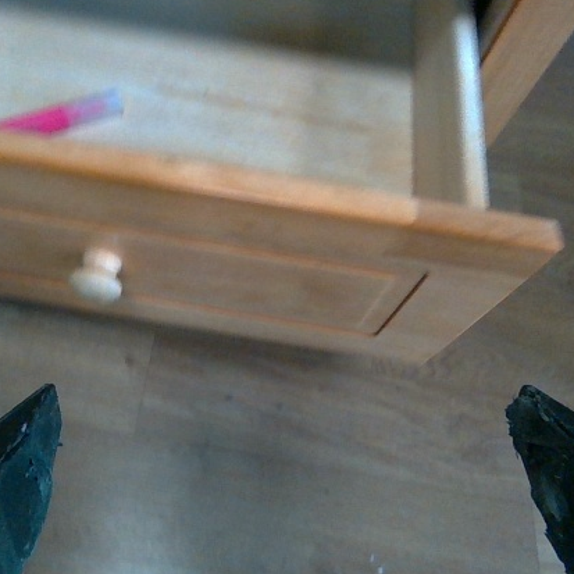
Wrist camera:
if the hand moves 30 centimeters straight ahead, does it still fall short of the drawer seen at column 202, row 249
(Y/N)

N

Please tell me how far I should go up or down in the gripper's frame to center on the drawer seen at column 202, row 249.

4.2 centimeters down

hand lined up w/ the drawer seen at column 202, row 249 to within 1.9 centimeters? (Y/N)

N

